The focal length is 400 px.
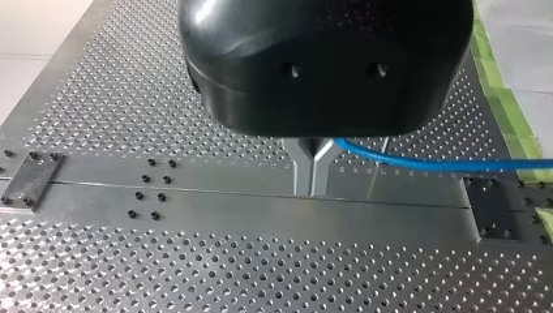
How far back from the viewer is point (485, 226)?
20.19 inches

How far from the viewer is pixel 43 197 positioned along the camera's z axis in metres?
0.54

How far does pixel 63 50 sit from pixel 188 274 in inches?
21.51

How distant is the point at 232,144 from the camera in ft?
1.99

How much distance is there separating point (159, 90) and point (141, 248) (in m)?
0.31

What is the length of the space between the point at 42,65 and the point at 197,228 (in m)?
0.51

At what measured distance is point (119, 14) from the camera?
2.758 ft

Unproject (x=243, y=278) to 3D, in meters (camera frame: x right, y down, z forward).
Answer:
(-0.044, 0.129, 0.466)

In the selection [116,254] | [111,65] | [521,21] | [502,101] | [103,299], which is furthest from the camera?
[521,21]

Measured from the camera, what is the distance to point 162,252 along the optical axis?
19.12 inches

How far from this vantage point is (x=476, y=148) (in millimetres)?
608

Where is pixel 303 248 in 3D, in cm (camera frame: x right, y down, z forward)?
(2.8, 9.9, 49.3)

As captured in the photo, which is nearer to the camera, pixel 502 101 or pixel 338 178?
pixel 338 178

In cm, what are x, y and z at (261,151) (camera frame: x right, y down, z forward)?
(-2.9, -2.6, 59.7)

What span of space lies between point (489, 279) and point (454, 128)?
0.26 metres

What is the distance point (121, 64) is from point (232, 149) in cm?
30.1

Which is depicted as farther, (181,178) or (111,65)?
(111,65)

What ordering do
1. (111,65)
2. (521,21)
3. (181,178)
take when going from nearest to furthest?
(181,178), (111,65), (521,21)

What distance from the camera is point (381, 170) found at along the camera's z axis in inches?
22.71

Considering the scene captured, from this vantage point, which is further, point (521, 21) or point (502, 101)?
point (521, 21)

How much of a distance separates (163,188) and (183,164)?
4.7cm

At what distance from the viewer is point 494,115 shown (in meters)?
0.66

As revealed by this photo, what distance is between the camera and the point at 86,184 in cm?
55.2
